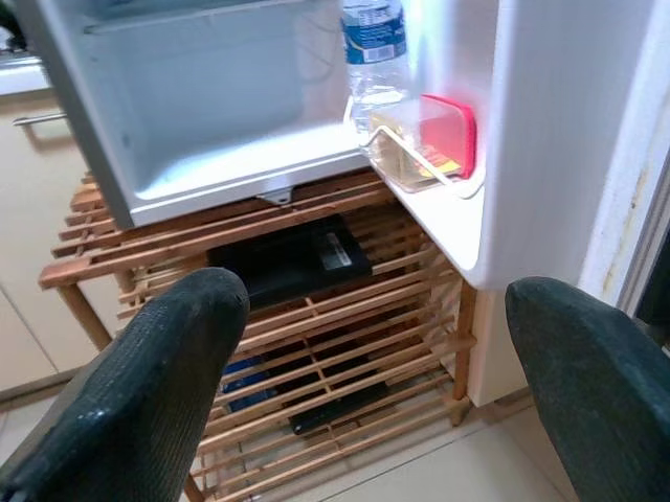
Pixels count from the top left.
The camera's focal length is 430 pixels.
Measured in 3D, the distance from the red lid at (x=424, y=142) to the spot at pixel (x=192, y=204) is twelve inches.
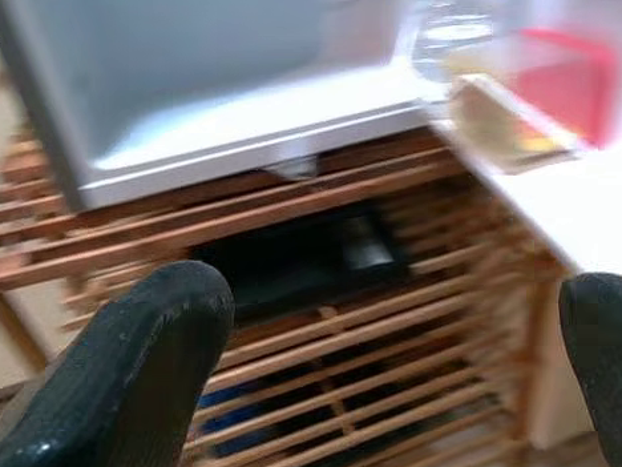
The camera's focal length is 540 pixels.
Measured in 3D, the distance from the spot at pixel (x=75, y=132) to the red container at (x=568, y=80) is fourteen inches.
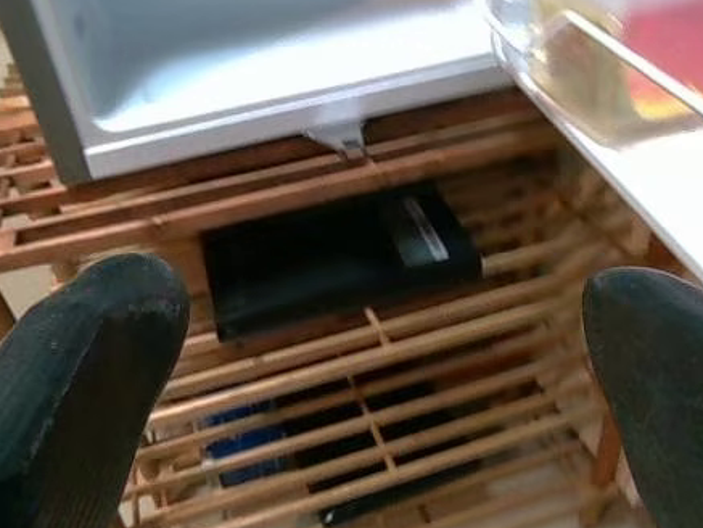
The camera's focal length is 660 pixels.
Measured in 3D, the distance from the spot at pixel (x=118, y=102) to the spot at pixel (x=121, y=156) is two inches.
